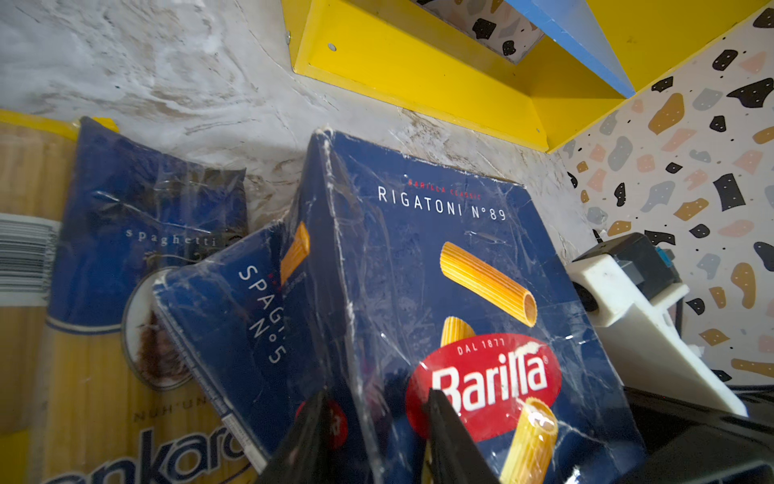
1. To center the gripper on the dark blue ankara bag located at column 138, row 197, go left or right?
left
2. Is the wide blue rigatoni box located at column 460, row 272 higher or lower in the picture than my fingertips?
higher
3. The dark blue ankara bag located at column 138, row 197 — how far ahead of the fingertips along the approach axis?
7.9 cm
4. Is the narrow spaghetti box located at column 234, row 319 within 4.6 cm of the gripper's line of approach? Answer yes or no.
no
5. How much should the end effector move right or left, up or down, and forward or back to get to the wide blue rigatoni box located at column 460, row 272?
3.7 cm to the right, 2.6 cm up, 4.4 cm forward
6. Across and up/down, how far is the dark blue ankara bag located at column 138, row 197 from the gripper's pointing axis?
12.5 cm to the left, 5.0 cm up
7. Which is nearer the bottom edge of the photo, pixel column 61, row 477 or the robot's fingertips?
pixel column 61, row 477
